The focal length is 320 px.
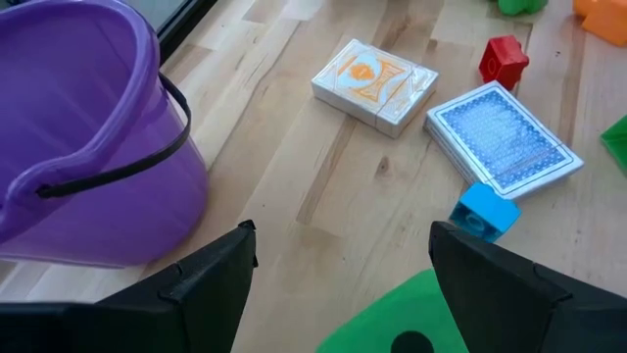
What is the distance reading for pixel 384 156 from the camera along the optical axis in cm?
26.0

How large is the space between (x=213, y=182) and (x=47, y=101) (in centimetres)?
13.1

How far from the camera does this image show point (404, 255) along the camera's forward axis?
0.22 m

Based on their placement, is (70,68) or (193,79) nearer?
(70,68)

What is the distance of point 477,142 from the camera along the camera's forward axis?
0.23 m

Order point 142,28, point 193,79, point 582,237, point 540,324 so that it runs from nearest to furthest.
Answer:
1. point 540,324
2. point 142,28
3. point 582,237
4. point 193,79

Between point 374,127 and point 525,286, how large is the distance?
21.6 centimetres

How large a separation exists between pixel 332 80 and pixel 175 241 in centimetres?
18.5

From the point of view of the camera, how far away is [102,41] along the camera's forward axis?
0.21 meters

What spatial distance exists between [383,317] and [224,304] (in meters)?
0.08

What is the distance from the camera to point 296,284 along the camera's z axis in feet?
0.73

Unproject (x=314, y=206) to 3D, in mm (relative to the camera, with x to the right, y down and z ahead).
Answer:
(-1, 21, 248)

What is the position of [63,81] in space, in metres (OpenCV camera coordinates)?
(-0.183, -0.071, 0.227)

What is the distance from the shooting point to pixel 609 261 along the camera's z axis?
0.649 feet

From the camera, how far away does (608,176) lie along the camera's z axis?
22.3 cm

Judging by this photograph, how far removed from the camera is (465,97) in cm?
25.1
